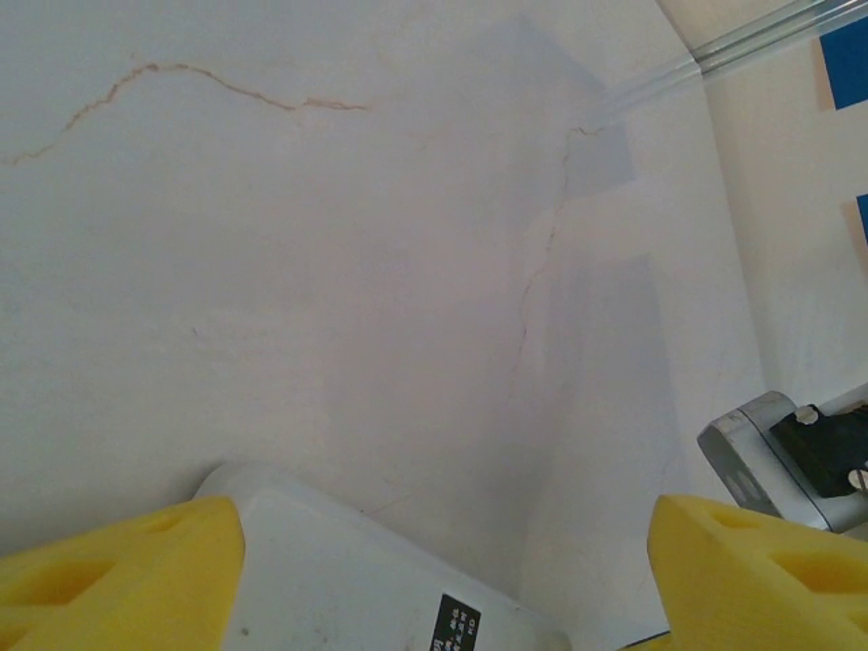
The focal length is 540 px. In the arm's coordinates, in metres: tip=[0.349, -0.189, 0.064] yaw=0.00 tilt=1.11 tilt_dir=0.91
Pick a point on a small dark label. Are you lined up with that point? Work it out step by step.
Small dark label: at (456, 627)
Where the gripper would land if lowered vertically: (322, 521)
Offset right in the picture ~ 0.043 m
Offset up in the picture ~ -0.027 m
Picture right, in the arm's axes = (cos(yaw), sin(yaw)) = (cos(0.00), sin(0.00)) = (1.000, 0.000)
Picture up, in the arm's axes = (-sin(yaw), cos(yaw)) = (0.000, 1.000)
Move = offset right * picture right + offset up * picture up = 0.043 * (1.000, 0.000) + (-0.027) * (0.000, 1.000) = (0.043, -0.027) m
New position = tip + move = (0.349, -0.189) + (0.043, -0.027) = (0.392, -0.216) m
Length of the move = sqrt(0.043**2 + (-0.027)**2) = 0.051 m
Lined up (within 0.02 m)? 0.051 >= 0.02, so no
